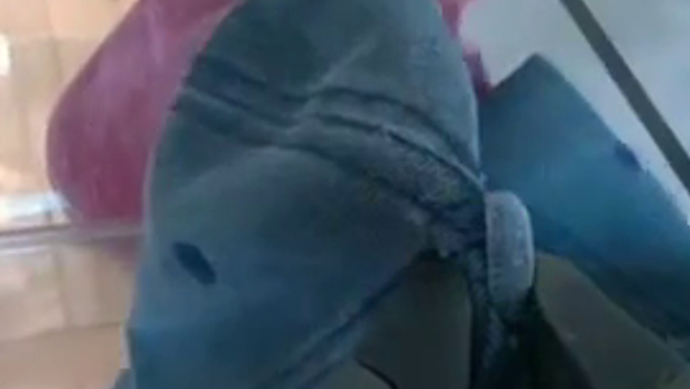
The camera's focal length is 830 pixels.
> Determine whether point (108, 98) or point (453, 344) is closer to the camera.
point (453, 344)
> Determine whether point (90, 305) or point (371, 257) is closer to the camera.
point (371, 257)
> Determine whether point (333, 200) or point (545, 313) is closer to the camera.
point (545, 313)
